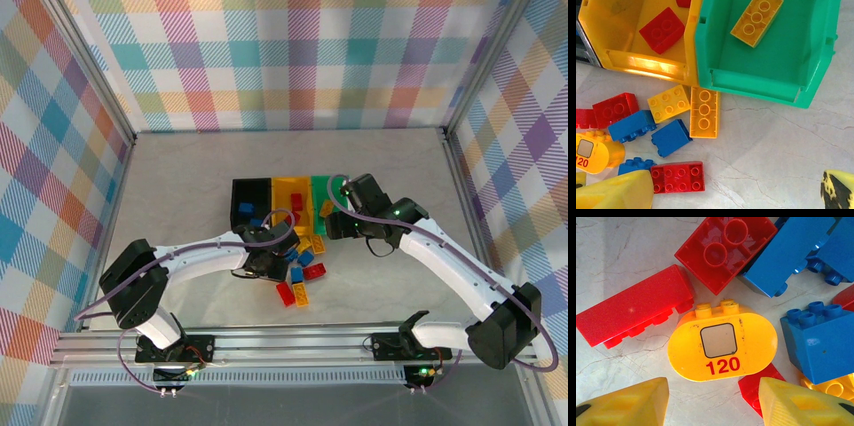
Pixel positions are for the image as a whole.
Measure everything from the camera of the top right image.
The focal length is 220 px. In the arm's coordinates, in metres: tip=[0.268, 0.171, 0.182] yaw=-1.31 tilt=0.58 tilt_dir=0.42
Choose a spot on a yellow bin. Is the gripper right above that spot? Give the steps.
Yellow bin: at (647, 65)
Spot straight below the gripper: (750, 145)
Gap right in the image ~ -0.112 m
Gap up in the image ~ 0.091 m
Image right, in the arm's axes = (cos(yaw), sin(yaw)) = (cos(-1.31), sin(-1.31)) = (0.258, -0.966)
Image up, in the arm's axes = (-sin(yaw), cos(yaw)) = (0.966, 0.258)
Move = gap right * image right + gap up * image up = -0.112 * (0.258, -0.966) + 0.091 * (0.966, 0.258) = (0.059, 0.132) m
Goal = tip + move = (0.268, 0.171) + (0.059, 0.132) = (0.327, 0.303) m
Length of the move = sqrt(0.059**2 + 0.132**2) = 0.145 m
Lined up (within 0.02 m)? 0.145 >= 0.02, so no
